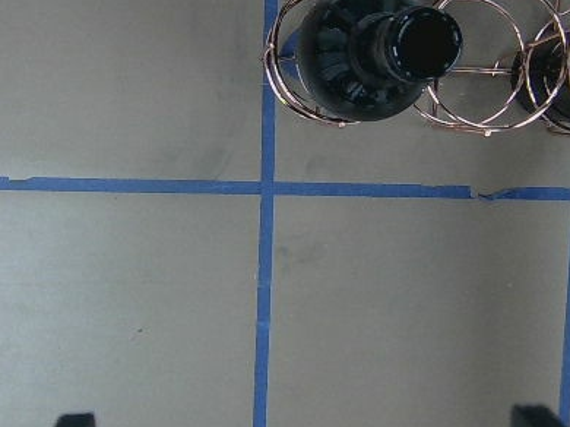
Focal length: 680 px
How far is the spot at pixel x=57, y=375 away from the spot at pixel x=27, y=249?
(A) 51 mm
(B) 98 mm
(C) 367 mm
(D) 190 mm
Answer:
B
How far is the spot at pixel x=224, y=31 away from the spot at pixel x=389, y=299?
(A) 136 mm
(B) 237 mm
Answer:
B
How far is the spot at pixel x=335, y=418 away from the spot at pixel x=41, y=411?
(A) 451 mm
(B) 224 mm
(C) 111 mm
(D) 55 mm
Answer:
B
